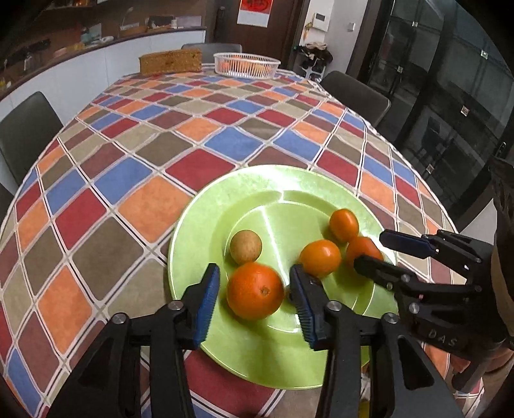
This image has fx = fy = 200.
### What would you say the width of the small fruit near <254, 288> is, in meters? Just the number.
0.037

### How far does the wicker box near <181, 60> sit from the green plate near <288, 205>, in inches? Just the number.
29.6

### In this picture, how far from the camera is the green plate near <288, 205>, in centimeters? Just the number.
21.0

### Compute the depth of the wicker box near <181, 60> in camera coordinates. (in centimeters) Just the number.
53.9

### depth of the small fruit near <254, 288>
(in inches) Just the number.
4.6

